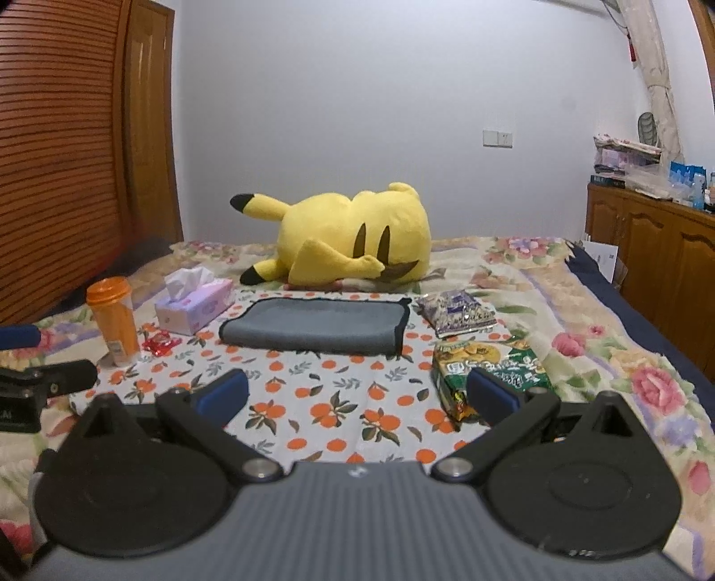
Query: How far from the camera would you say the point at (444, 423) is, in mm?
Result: 344 mm
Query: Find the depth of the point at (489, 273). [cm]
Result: 84.3 cm
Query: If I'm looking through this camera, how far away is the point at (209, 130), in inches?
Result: 68.5 in
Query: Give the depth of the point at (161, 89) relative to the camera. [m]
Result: 1.518 m
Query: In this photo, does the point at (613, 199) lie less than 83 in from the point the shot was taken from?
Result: yes
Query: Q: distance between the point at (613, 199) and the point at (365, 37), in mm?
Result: 1596 mm
